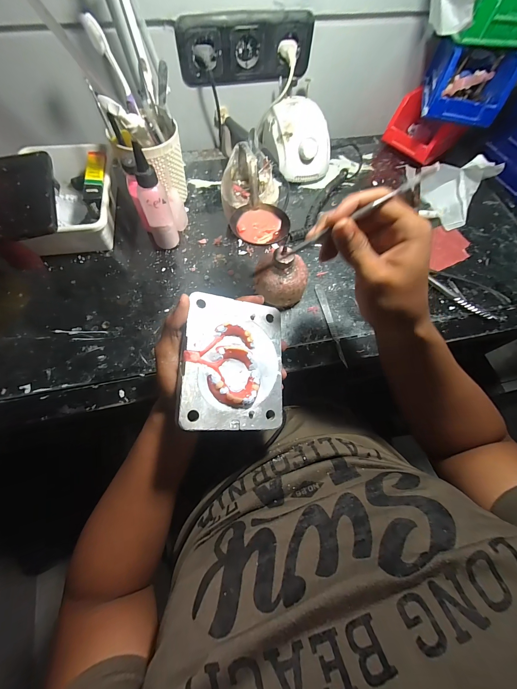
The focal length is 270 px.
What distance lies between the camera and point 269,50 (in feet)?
1.464

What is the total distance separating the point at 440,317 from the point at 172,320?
38.5cm

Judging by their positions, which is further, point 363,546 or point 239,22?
point 239,22

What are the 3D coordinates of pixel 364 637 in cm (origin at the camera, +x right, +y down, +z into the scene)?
(6.7, 18.5, 17.0)

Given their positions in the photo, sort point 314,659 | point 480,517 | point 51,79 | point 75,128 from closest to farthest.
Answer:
point 314,659
point 480,517
point 51,79
point 75,128

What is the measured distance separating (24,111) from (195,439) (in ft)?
1.956

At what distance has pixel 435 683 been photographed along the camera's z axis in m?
0.146

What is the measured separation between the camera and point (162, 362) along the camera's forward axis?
278 mm

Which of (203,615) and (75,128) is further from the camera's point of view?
(75,128)

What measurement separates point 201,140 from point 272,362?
1.639 ft

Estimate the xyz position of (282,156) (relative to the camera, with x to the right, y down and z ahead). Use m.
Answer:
(0.042, -0.333, 0.478)

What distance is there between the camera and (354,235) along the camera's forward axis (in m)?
0.234

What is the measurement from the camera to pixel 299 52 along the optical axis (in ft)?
1.497

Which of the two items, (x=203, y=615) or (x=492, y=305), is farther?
(x=492, y=305)

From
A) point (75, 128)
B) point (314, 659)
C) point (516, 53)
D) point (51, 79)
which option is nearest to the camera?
point (314, 659)

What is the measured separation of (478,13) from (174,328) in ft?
1.894

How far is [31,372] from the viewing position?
13.43 inches

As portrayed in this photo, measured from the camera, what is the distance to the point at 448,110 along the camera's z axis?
424 millimetres

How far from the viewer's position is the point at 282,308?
400mm

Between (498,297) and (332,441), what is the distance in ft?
1.151

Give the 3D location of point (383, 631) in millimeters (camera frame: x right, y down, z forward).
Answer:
(79, 180, 170)

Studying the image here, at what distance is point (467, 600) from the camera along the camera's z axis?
0.174 metres

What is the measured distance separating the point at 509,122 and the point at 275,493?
0.918 m
